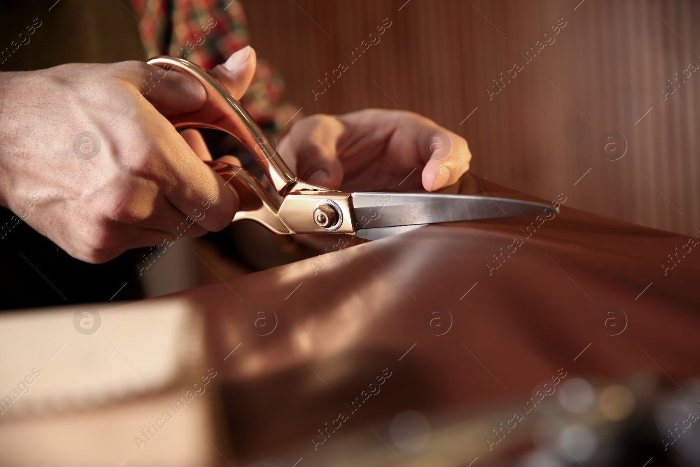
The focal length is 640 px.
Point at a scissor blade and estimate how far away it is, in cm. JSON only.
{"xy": [434, 208], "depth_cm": 32.4}
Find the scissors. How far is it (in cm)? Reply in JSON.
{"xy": [321, 199], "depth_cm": 34.7}
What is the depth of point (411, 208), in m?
0.329
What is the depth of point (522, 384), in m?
0.293
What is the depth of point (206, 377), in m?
0.329
